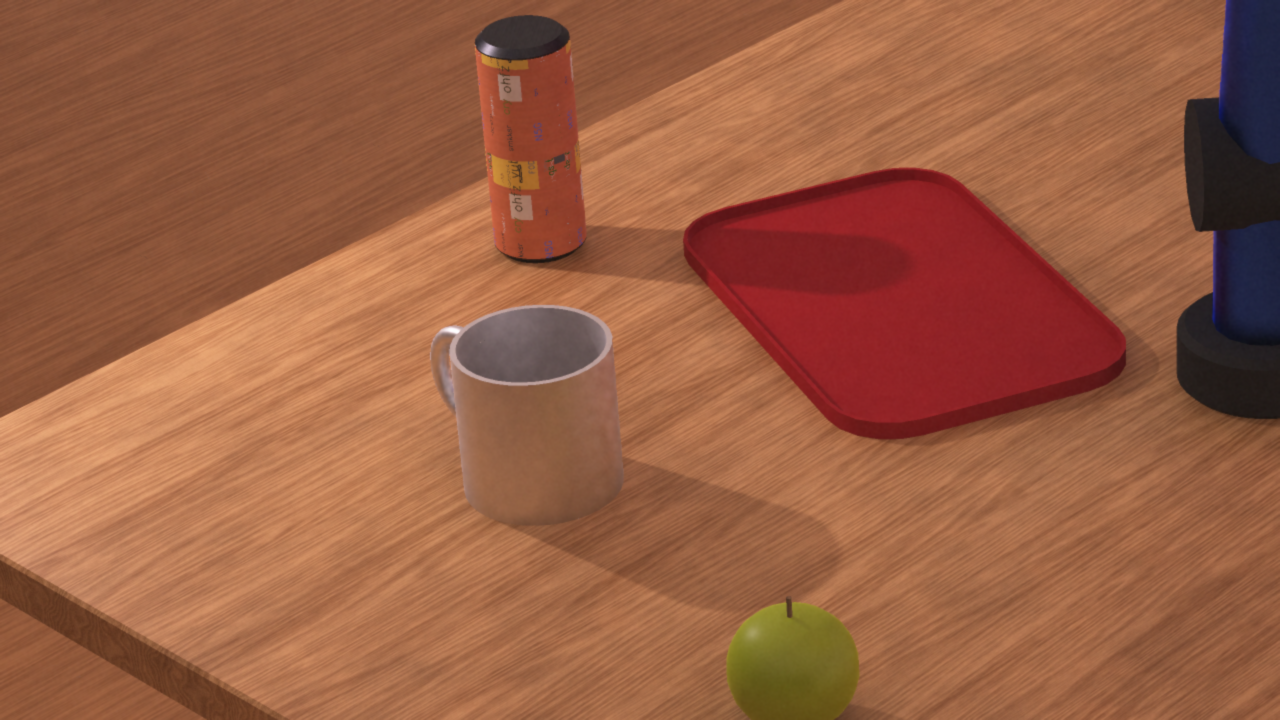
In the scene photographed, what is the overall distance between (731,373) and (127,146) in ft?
7.873

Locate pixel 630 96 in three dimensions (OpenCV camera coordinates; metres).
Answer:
(-0.011, -0.307, 4.300)

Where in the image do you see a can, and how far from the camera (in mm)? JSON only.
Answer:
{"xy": [531, 138], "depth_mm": 2058}

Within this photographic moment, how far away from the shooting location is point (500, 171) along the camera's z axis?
2.076 m

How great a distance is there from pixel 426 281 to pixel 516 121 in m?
0.109

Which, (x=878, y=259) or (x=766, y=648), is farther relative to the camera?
(x=878, y=259)

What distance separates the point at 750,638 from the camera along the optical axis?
5.467ft

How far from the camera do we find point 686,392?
6.440ft

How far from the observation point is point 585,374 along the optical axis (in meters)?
1.826

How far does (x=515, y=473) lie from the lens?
1.844m

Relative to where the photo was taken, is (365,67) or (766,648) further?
(365,67)

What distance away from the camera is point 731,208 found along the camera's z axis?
2.123 metres

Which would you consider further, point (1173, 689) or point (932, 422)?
point (932, 422)

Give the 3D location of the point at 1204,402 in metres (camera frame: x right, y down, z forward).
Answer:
(0.291, 0.022, 1.907)

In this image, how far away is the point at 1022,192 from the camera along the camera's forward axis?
2.137m

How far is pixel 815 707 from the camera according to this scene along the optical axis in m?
1.659

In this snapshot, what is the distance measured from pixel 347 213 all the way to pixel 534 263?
2007 millimetres

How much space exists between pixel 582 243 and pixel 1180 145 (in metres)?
0.362
